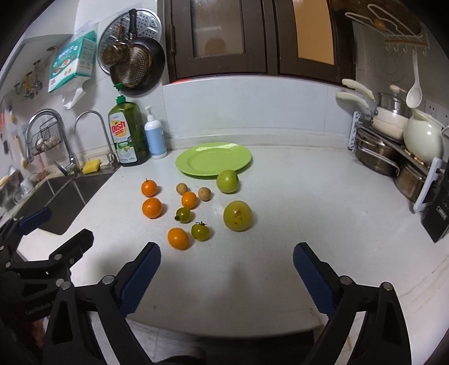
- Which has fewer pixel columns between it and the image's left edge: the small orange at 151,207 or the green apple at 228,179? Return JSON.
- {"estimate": "the small orange"}
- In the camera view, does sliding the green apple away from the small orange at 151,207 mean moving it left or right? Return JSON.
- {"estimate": "right"}
